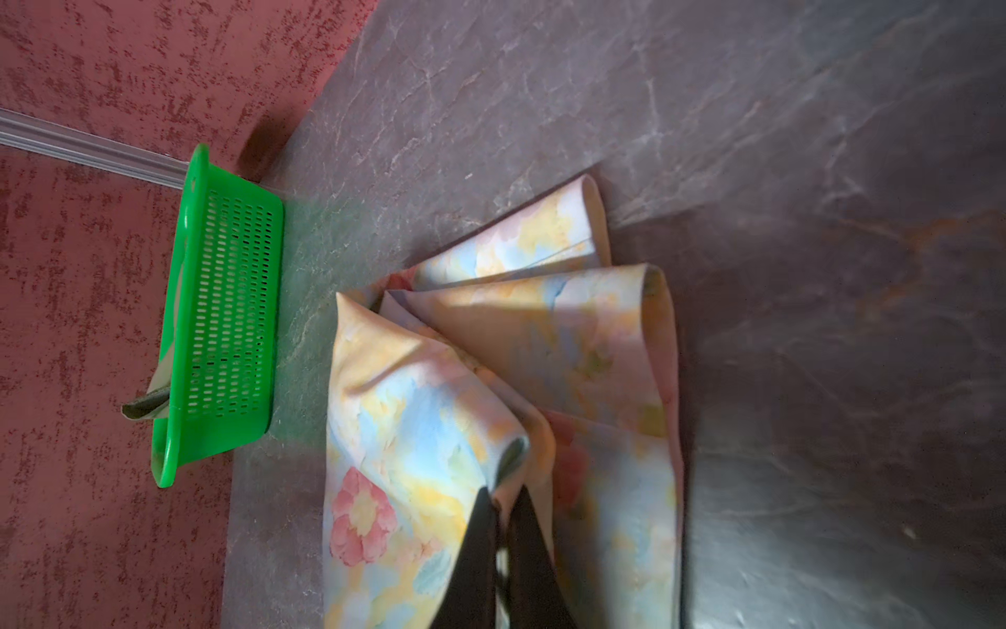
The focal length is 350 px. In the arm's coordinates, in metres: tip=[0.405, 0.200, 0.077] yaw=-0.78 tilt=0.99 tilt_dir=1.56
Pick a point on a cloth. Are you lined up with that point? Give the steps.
Cloth: at (546, 391)
Going straight down, the gripper lands at: (587, 473)
Gap right in the image ≈ -0.014 m
Gap up in the image ≈ 0.026 m
Image right, in the arm's axes = (cos(yaw), sin(yaw)) = (cos(-0.78), sin(-0.78)) = (0.711, -0.703)
Image up, in the arm's axes = (-sin(yaw), cos(yaw)) = (0.703, 0.711)
Move = gap right × image right + gap up × image up = -0.014 × (0.711, -0.703) + 0.026 × (0.703, 0.711) = (0.008, 0.028) m
Target = tip + move = (0.405, 0.200) + (0.008, 0.028) = (0.413, 0.228) m
Distance to move = √(0.008² + 0.028²) = 0.029 m
Lined up (within 0.02 m)? 0.029 ≥ 0.02, so no
